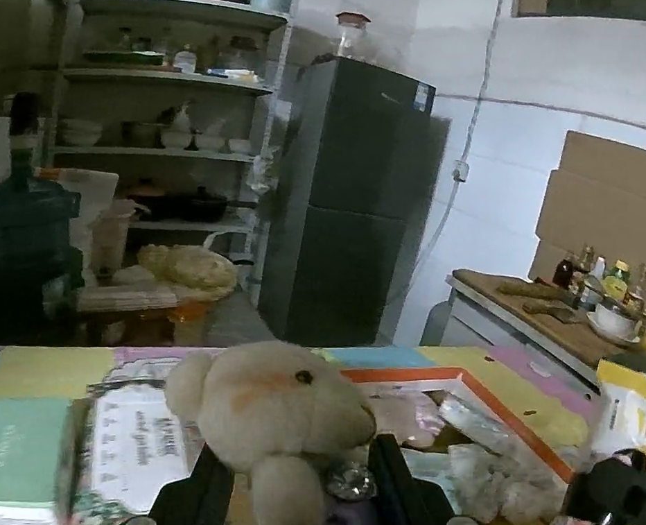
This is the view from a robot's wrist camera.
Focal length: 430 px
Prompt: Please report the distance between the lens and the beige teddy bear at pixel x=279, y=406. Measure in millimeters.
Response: 97

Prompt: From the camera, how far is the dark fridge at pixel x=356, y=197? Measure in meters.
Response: 2.045

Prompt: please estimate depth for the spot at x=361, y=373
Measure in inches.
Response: 16.0

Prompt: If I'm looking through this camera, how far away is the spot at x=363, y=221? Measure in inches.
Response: 83.4

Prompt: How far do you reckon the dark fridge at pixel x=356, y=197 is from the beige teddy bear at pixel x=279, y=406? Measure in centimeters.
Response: 198.6

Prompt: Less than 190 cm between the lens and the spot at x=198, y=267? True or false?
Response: True.

